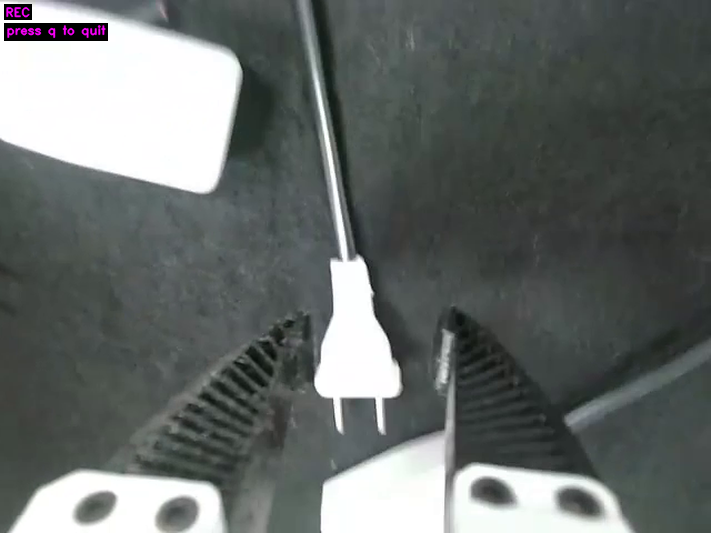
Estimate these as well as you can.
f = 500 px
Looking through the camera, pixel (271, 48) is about 4.7 in away.
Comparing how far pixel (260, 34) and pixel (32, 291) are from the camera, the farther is pixel (32, 291).
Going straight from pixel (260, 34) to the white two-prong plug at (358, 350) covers 3.3 in.
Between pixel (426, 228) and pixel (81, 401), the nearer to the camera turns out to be pixel (426, 228).
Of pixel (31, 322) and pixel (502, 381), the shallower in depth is pixel (502, 381).
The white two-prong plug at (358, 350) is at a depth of 5.4 in.
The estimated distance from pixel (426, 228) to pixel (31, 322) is 4.8 in.
